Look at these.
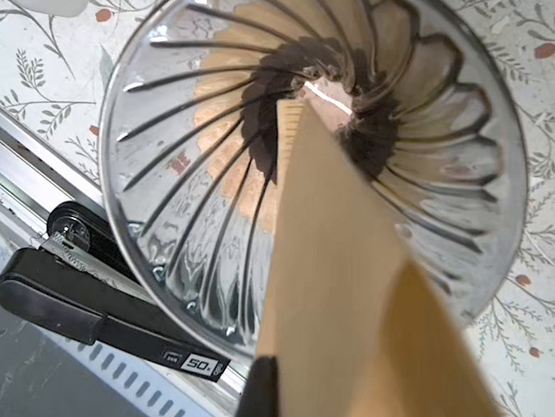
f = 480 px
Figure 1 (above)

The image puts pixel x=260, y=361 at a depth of 9.5 cm.
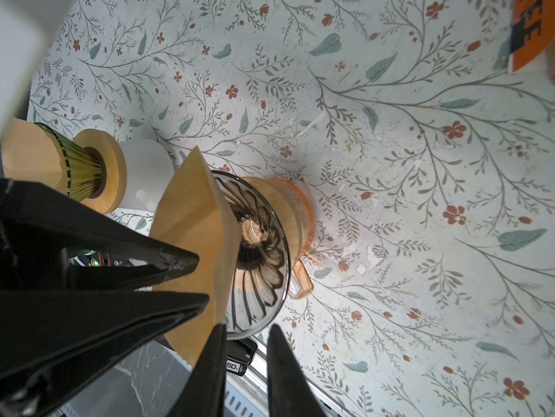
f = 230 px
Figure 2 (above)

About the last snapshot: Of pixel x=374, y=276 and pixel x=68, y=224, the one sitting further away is pixel x=374, y=276.
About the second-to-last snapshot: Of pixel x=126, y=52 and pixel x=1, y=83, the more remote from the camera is pixel x=1, y=83.
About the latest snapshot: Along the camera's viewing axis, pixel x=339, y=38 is 25.9 cm out.
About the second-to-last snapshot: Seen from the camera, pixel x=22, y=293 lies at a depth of 28.2 cm.
